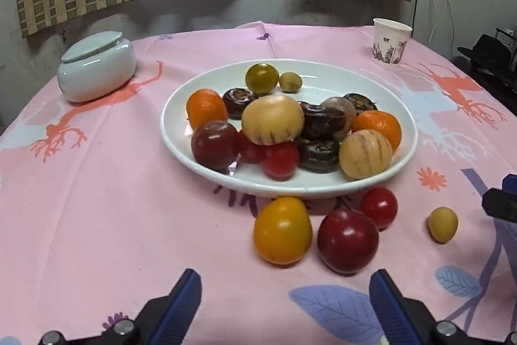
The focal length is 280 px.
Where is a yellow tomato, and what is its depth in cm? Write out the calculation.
Pixel: (283, 229)
Edges: (282, 196), (282, 266)
Apparent size = 266 - 196 = 70 px
Physical size ~ 4.4 cm
Distance = focal length * physical size / apparent size = 280 * 4.4 / 70 = 17.6 cm
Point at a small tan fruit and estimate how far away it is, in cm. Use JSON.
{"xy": [442, 224], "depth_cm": 18.6}
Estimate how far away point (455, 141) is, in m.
0.296
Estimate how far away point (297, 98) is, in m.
0.321
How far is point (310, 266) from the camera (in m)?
0.180
